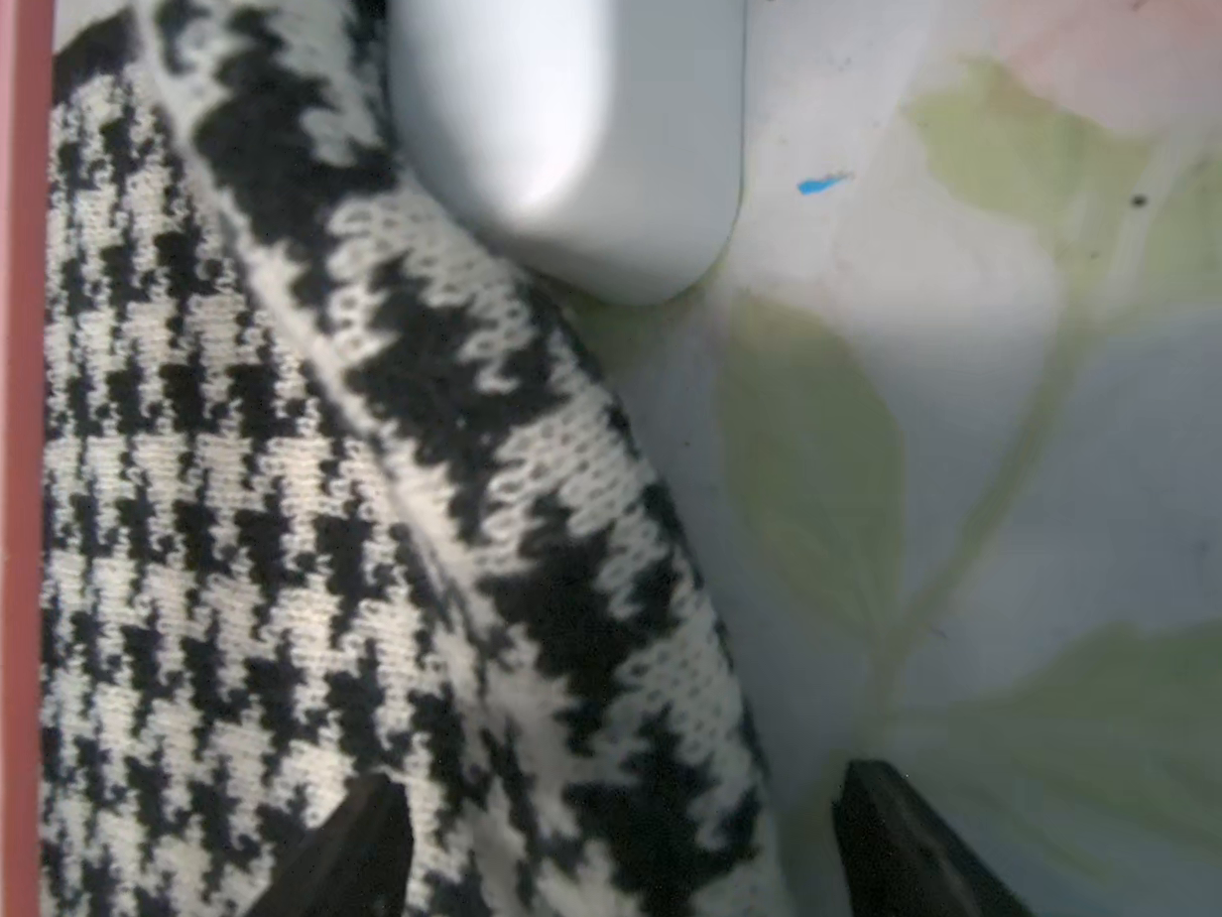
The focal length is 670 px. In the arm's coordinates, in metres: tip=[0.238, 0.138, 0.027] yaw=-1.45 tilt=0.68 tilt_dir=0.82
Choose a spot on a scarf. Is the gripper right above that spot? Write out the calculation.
Scarf: at (471, 466)
Where the gripper would land: (609, 789)
Error right in the picture ≈ 0.000 m
Error up in the picture ≈ 0.043 m
Picture right, in the arm's axes = (cos(yaw), sin(yaw)) = (cos(-1.45), sin(-1.45)) = (0.121, -0.993)
Picture up, in the arm's axes = (-sin(yaw), cos(yaw)) = (0.993, 0.121)
Move = error right × picture right + error up × picture up = 0.000 × (0.121, -0.993) + 0.043 × (0.993, 0.121) = (0.043, 0.005) m
Target = tip + move = (0.238, 0.138) + (0.043, 0.005) = (0.281, 0.143) m
Length of the move = √(0.043² + 0.005²) = 0.043 m
Lined up (within 0.02 m)? 0.043 ≥ 0.02, so no
